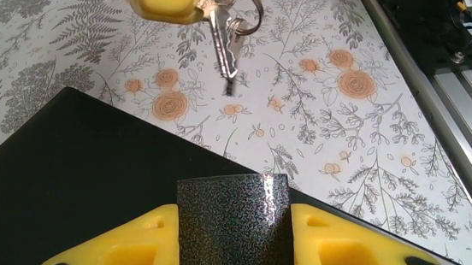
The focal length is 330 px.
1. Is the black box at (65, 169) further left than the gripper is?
yes
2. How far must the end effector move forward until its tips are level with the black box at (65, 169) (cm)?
3.6 centimeters
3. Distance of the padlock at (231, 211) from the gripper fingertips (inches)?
0.4 inches
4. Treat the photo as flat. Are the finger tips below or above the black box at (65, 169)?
below
